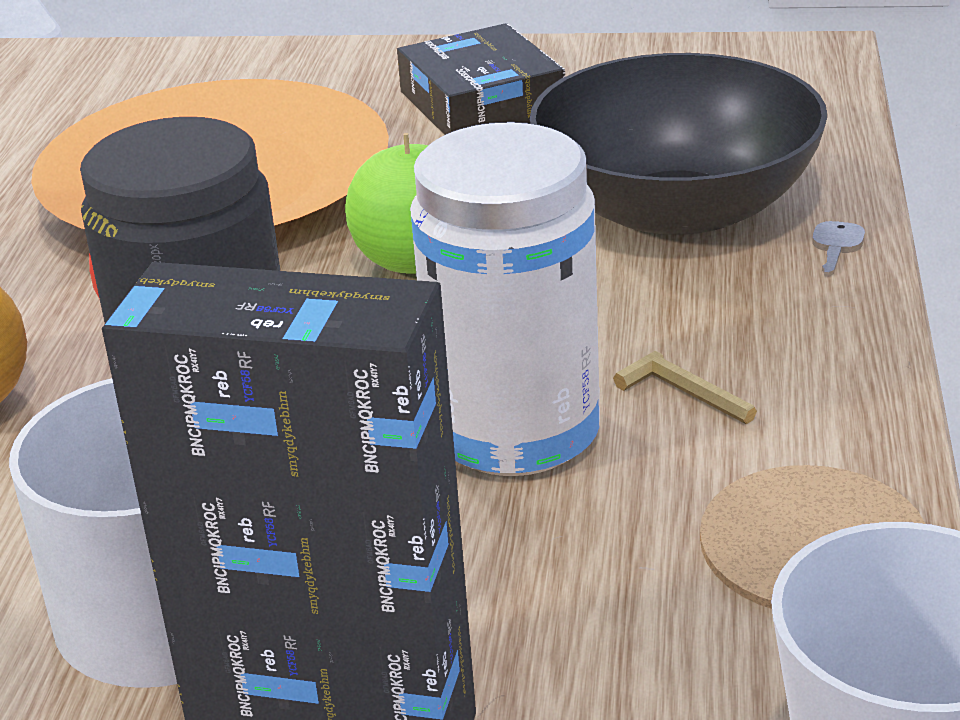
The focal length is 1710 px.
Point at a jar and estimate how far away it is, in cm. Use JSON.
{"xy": [513, 292], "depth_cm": 64.8}
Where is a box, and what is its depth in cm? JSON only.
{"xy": [297, 491], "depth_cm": 50.3}
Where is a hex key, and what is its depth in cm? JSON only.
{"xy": [685, 384], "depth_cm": 74.2}
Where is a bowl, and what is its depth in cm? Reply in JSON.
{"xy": [685, 137], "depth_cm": 92.4}
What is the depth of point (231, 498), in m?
0.51
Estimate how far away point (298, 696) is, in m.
0.55
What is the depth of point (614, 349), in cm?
77.8
